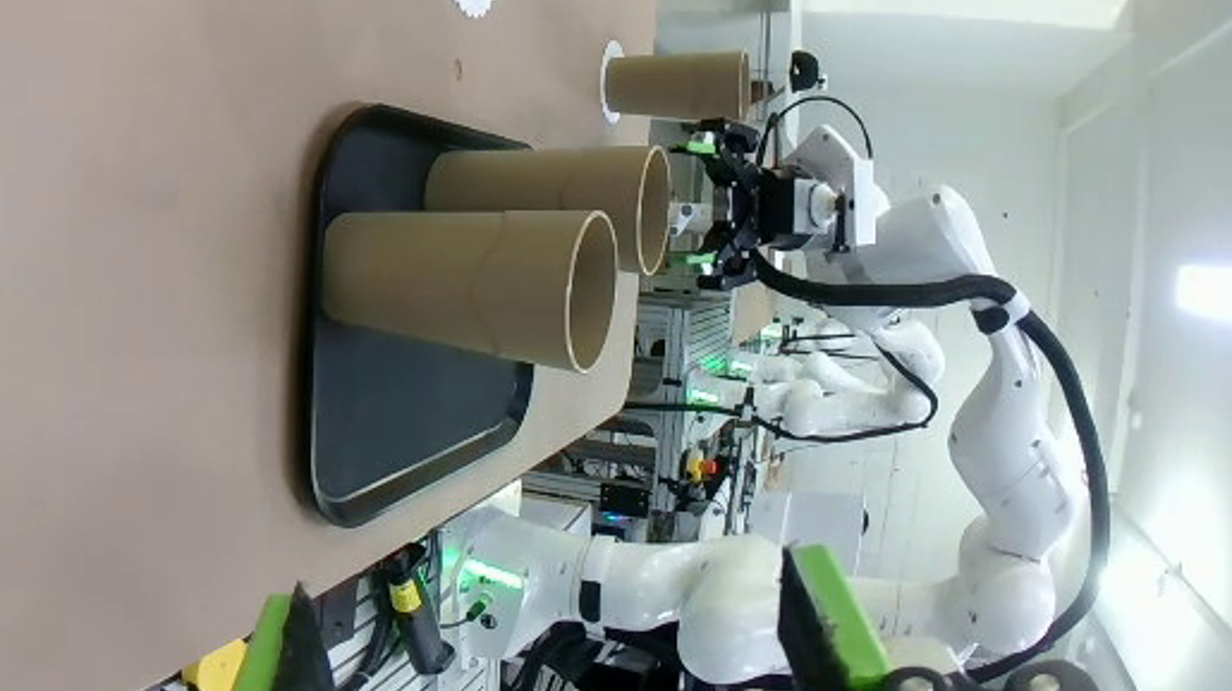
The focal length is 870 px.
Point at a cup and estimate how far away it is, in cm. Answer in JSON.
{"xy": [517, 285], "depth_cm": 42.7}
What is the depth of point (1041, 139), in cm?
401.1
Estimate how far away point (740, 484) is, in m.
3.080
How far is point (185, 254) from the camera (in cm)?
38.7
